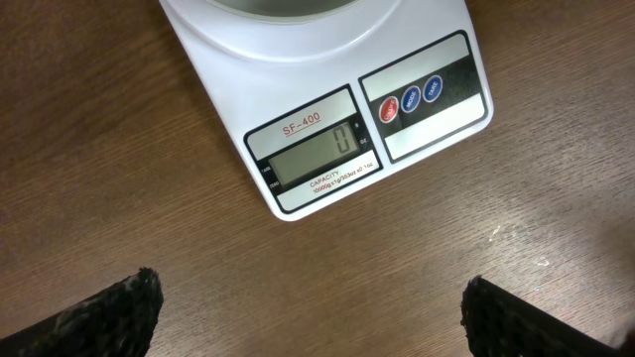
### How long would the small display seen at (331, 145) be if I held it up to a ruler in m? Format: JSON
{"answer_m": 0.051}

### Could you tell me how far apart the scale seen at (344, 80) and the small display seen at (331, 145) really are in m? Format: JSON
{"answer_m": 0.037}

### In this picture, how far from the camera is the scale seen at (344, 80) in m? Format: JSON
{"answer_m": 0.181}

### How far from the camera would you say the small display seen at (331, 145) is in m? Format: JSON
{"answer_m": 0.190}

